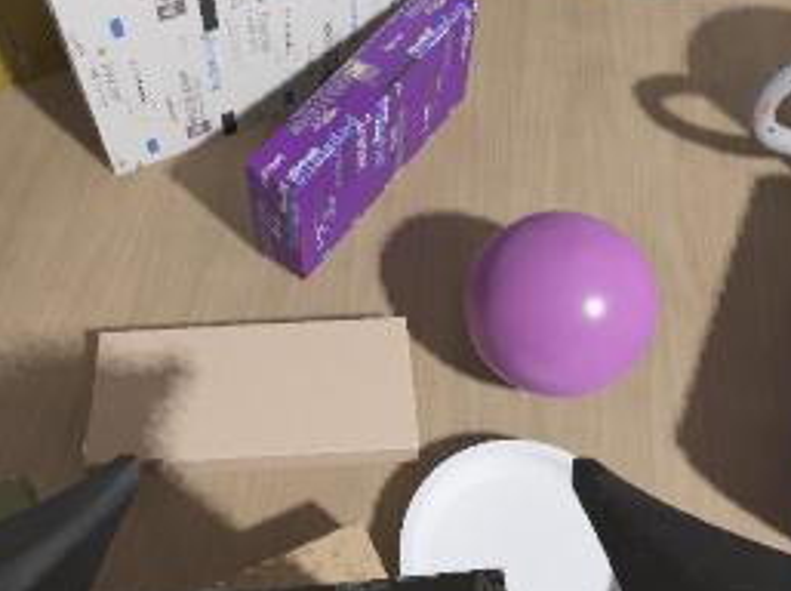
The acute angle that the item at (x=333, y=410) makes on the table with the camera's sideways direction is 5 deg.
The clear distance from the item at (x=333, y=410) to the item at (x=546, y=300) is 2 cm.
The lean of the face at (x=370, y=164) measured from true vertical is 0 deg.
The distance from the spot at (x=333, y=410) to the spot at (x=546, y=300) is 8 cm.
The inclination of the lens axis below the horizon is 58 deg.
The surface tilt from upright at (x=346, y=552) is 90 deg.
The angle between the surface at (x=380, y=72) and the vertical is 89 deg.
